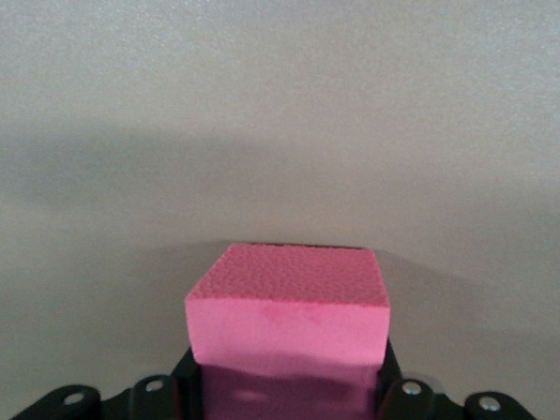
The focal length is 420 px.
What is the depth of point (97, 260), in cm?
19.2
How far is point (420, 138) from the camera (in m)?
0.169
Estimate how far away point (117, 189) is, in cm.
18.3
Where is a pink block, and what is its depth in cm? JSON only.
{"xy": [287, 320], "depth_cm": 12.1}
